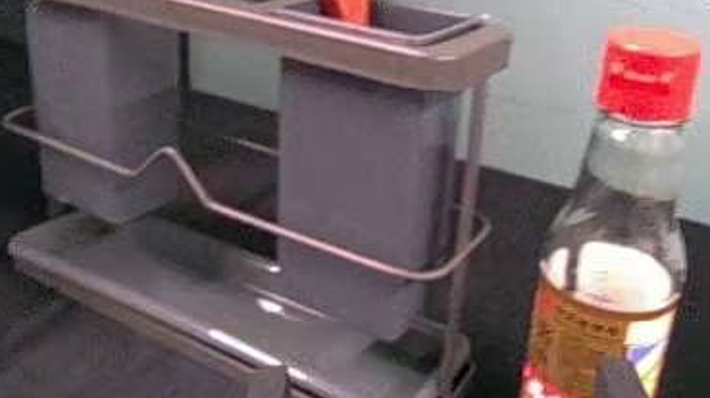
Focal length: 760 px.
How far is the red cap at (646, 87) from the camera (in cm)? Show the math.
Real size: about 3.0 cm
Edge pixels: (641, 120), (656, 28)
Size in the image = sqrt((656 - 641)^2 + (120 - 28)^2) = 93 px
Depth = focal length * real size / size in the image = 760 * 3.0 / 93 = 24.5 cm
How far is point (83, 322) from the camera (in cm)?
35.1
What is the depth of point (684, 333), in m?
0.389
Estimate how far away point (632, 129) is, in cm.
23.4
